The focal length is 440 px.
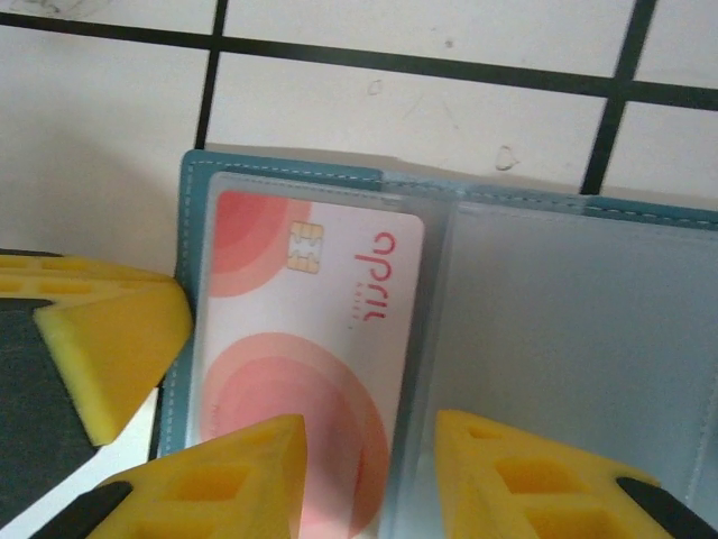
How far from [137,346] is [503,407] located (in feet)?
0.277

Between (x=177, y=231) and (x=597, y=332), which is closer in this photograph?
(x=597, y=332)

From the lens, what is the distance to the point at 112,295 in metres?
0.100

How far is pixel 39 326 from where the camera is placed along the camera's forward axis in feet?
0.281

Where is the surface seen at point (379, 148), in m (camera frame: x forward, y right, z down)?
(0.106, 0.005, -0.030)

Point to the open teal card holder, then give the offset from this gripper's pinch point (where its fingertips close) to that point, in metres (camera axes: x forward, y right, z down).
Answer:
(562, 326), offset (-0.005, 0.039, -0.024)

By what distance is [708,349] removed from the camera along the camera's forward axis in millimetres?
80

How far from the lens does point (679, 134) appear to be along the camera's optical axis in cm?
8.6

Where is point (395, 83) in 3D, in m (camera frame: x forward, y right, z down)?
(0.104, 0.009, -0.045)

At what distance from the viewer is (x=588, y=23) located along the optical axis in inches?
3.52

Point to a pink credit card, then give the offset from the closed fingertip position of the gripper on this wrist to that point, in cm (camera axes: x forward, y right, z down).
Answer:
(304, 337), offset (1.1, -1.5, -2.0)

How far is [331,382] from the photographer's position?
0.103 m

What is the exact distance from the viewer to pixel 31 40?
142 millimetres

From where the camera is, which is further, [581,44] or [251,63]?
[251,63]

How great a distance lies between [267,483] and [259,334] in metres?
0.048

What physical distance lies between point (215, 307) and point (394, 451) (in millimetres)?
56

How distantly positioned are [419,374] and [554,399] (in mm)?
28

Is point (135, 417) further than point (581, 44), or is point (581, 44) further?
point (135, 417)

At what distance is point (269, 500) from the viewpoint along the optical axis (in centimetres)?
6.5
